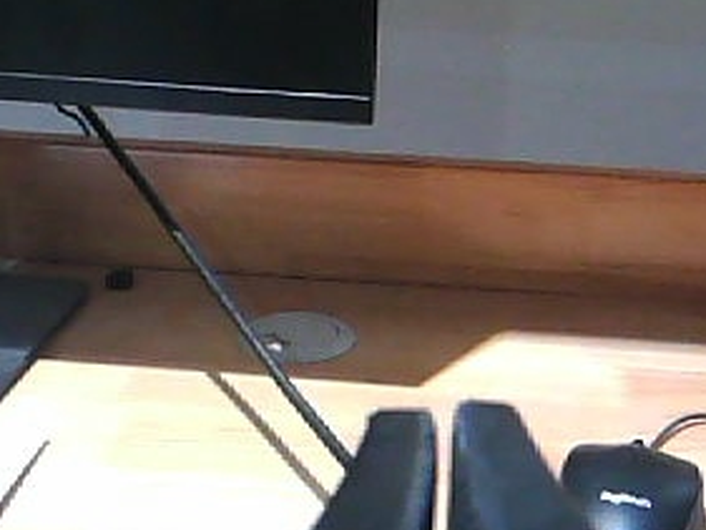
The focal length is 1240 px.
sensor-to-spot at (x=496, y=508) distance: 0.10 meters
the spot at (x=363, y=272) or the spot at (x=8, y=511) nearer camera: The spot at (x=8, y=511)
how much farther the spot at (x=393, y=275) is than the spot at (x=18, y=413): 0.18 meters
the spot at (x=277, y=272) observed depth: 0.80 meters
